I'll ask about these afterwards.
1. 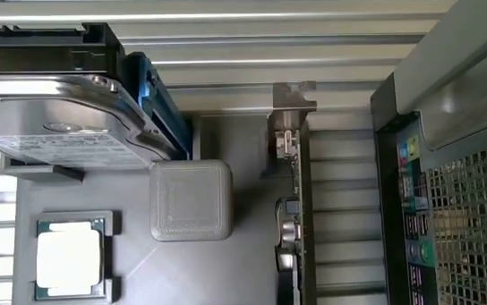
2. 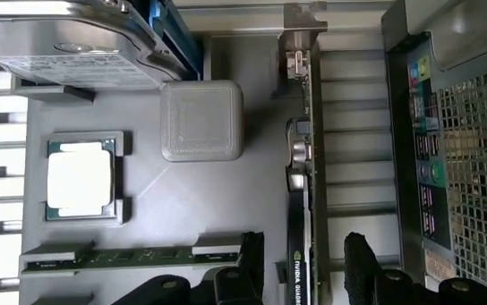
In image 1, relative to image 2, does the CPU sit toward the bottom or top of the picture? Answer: bottom
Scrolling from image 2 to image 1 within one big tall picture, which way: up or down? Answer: up
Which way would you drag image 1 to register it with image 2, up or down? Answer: up
